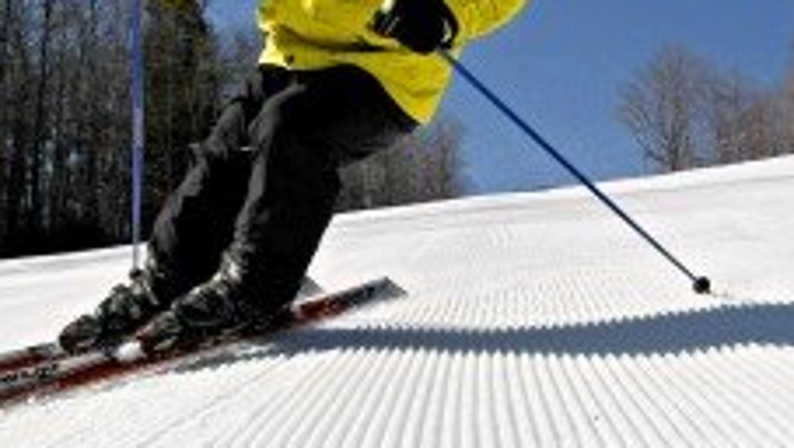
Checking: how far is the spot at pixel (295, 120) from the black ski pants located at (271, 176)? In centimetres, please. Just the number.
14.4
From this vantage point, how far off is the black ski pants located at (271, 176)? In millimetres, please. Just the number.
2574
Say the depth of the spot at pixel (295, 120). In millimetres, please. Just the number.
2624
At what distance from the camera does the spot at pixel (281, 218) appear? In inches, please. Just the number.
100.9
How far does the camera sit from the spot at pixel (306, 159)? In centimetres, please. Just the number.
261.5
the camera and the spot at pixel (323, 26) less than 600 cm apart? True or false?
true
